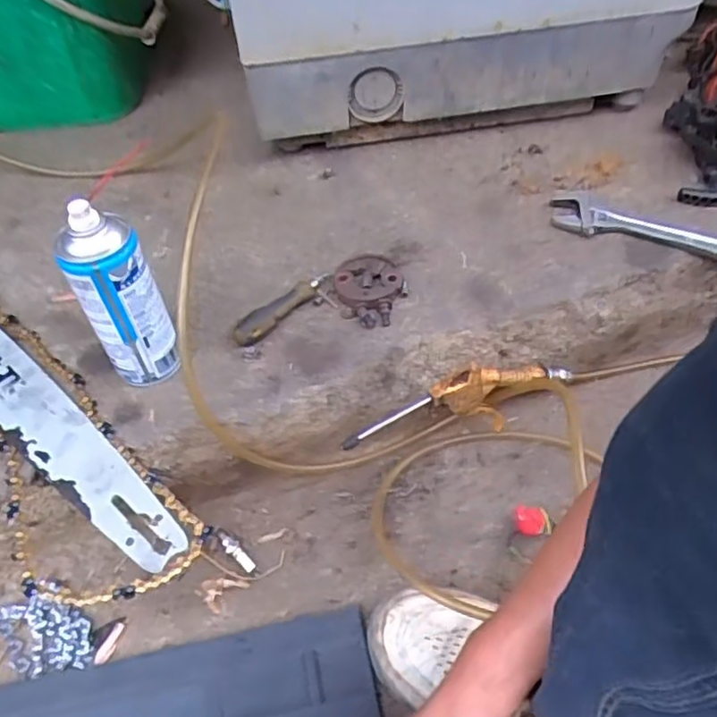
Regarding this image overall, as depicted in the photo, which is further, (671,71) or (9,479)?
(671,71)

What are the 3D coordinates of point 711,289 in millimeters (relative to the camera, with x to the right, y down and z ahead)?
(395, -78, 712)

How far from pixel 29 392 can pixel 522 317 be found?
1.626 ft

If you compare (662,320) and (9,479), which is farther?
(662,320)

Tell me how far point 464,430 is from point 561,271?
0.202 metres

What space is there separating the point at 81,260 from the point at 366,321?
27.2 centimetres

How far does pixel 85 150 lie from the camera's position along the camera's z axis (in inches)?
34.95

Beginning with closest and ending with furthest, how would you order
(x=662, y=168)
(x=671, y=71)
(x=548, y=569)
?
1. (x=548, y=569)
2. (x=662, y=168)
3. (x=671, y=71)

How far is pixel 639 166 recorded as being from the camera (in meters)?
0.808

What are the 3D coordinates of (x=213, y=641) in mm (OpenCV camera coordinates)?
(-131, 255, 573)

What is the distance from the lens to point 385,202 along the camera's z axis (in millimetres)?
794

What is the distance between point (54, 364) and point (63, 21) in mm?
504

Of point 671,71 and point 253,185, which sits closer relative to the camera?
point 253,185

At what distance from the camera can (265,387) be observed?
613 mm

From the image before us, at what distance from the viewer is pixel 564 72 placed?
0.812m

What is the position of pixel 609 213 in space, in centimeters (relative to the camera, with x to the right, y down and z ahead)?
(28.5, -16.5, 72.4)

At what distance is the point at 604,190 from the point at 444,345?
0.309 m

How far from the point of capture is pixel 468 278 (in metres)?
0.691

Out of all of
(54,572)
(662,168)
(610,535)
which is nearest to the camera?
(610,535)

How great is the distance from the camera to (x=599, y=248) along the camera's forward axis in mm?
700

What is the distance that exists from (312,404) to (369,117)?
0.427 meters

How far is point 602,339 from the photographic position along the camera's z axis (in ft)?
2.265

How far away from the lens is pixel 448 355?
649 millimetres
